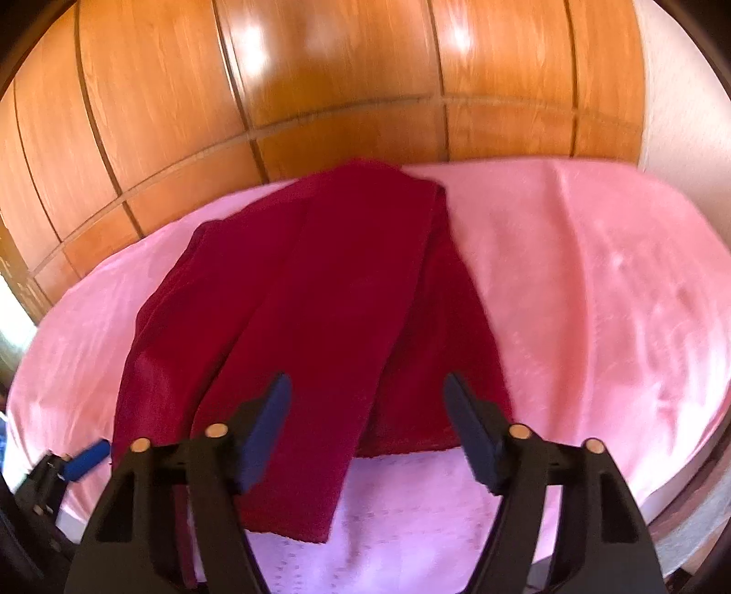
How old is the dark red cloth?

The photo can't show how old the dark red cloth is.

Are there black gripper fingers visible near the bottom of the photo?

Yes, two black gripper fingers reach in from the bottom.

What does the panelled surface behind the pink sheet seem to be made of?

It seems to be made of polished wood.

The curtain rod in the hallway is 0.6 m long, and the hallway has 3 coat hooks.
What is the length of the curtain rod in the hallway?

0.6 m

What's the as-the-crow-flies distance from point (x=356, y=285) to the long panel at pixel (x=329, y=320)? I need it in cm. Just the number.

4.1

Looking at this photo, what's the depth of point (x=356, y=285)? I need it in cm. Just the number.

22.8

Are the camera and point (x=305, y=498) separated by more than 7 cm? True or false?

True

